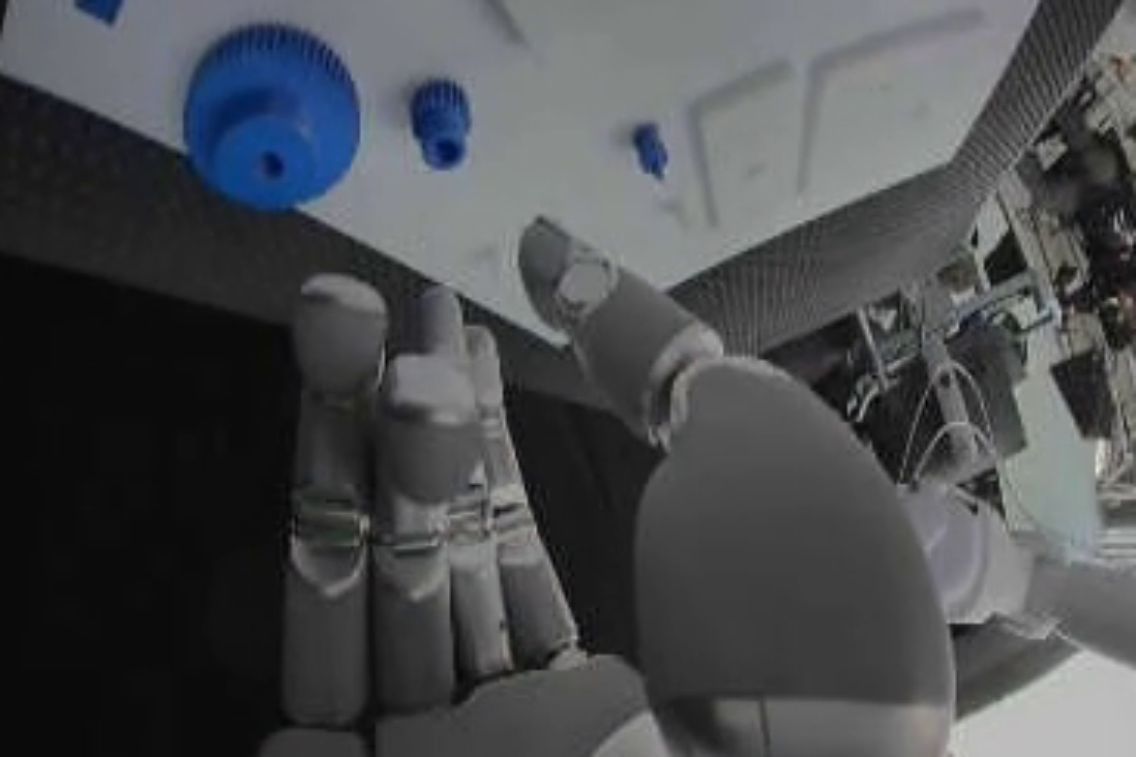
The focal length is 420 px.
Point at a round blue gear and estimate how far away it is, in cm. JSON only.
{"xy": [442, 113], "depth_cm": 12.3}
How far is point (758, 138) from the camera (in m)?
0.191
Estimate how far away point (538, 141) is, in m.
0.169
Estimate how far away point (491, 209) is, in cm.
19.9
